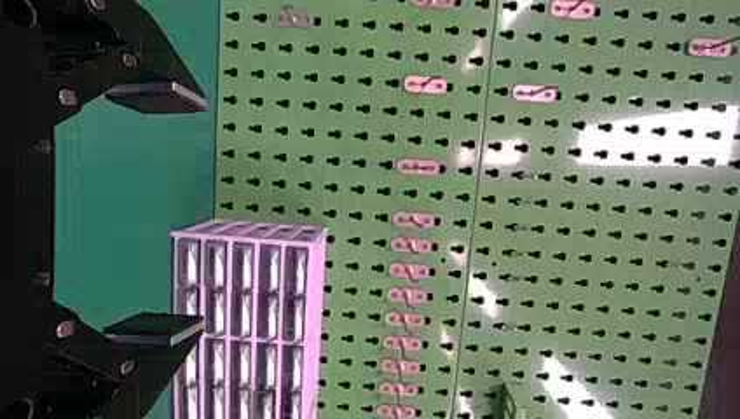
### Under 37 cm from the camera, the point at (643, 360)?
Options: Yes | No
No

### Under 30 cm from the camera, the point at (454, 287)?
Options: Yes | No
No

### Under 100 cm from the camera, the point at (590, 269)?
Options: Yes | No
Yes

